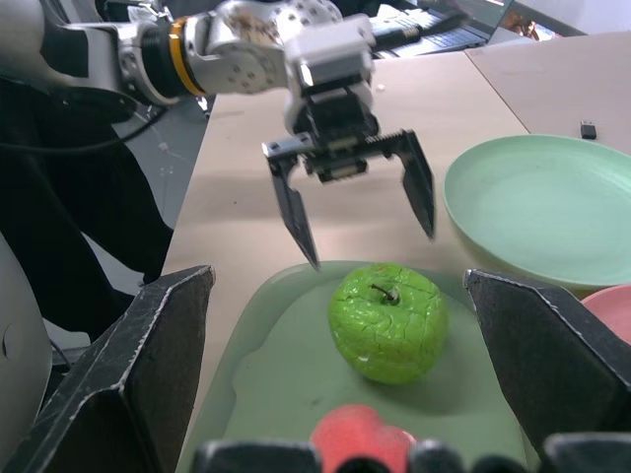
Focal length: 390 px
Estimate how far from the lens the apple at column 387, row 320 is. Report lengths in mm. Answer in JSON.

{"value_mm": 222}

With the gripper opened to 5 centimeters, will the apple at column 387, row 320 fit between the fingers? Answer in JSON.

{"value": false}

